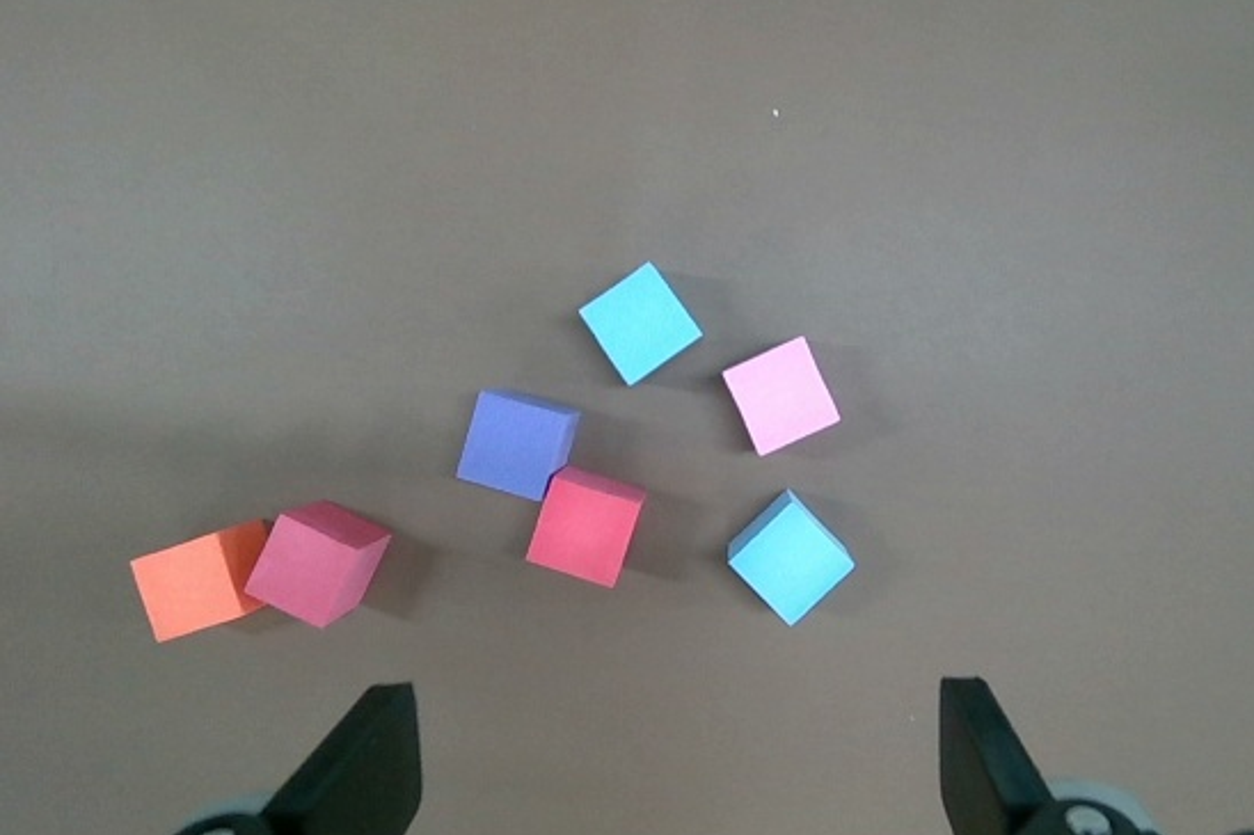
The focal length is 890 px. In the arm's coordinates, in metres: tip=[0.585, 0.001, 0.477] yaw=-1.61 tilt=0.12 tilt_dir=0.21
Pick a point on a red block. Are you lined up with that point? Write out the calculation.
Red block: pixel (586, 518)
Where the gripper would land: (737, 457)
Error right in the picture ≈ -0.099 m
Error up in the picture ≈ -0.034 m
Picture right, in the arm's axes = (cos(yaw), sin(yaw)) = (cos(-1.61), sin(-1.61)) = (-0.039, -0.999)
Picture up, in the arm's axes = (-sin(yaw), cos(yaw)) = (0.999, -0.039)
Move = error right × picture right + error up × picture up = -0.099 × (-0.039, -0.999) + (-0.034) × (0.999, -0.039) = (-0.030, 0.100) m
Target = tip + move = (0.585, 0.001) + (-0.030, 0.100) = (0.555, 0.101) m
Distance to move = √((-0.030)² + 0.100²) = 0.104 m
Lined up (within 0.02 m)? 0.104 ≥ 0.02, so no
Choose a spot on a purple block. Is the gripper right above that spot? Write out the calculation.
Purple block: pixel (520, 438)
Where the gripper would land: (737, 457)
Error right in the picture ≈ -0.142 m
Error up in the picture ≈ 0.019 m
Picture right, in the arm's axes = (cos(yaw), sin(yaw)) = (cos(-1.61), sin(-1.61)) = (-0.039, -0.999)
Picture up, in the arm's axes = (-sin(yaw), cos(yaw)) = (0.999, -0.039)
Move = error right × picture right + error up × picture up = -0.142 × (-0.039, -0.999) + 0.019 × (0.999, -0.039) = (0.025, 0.141) m
Target = tip + move = (0.585, 0.001) + (0.025, 0.141) = (0.610, 0.142) m
Distance to move = √(0.025² + 0.141²) = 0.143 m
Lined up (within 0.02 m)? 0.143 ≥ 0.02, so no
